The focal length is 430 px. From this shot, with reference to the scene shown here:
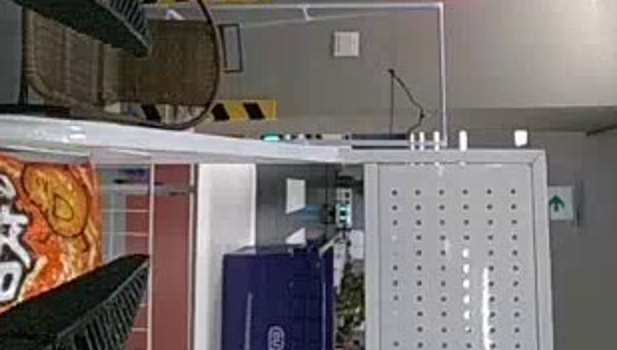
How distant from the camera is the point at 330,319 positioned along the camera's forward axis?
1.510m

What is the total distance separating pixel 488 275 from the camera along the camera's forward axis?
42.9 centimetres

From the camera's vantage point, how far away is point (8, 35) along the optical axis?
68.12 inches

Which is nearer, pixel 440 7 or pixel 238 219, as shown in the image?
pixel 238 219

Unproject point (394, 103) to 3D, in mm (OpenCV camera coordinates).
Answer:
(424, -355, 2107)

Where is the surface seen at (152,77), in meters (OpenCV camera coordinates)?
(-0.539, -0.341, 1.495)

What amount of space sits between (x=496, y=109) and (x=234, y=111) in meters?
1.310

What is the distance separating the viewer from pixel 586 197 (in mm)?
2704

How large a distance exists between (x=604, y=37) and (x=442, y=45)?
865mm

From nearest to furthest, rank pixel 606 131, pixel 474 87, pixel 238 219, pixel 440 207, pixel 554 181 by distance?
pixel 440 207 < pixel 238 219 < pixel 474 87 < pixel 606 131 < pixel 554 181

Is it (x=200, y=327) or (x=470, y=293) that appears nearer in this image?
(x=470, y=293)

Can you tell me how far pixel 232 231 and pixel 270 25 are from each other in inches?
47.29

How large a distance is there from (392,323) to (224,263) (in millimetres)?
1026

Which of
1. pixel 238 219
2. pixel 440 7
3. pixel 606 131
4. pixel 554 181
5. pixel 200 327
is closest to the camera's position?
pixel 200 327

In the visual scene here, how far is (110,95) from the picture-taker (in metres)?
1.432

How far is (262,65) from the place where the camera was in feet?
7.333

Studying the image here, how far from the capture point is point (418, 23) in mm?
2084

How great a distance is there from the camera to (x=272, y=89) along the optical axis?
222.7cm

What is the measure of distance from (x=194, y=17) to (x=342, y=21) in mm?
769

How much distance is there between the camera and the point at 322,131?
8.275 feet

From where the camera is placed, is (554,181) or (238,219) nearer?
(238,219)

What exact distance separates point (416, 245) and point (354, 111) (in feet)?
5.768

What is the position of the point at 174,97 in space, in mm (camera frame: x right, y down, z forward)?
(-464, -272, 1501)
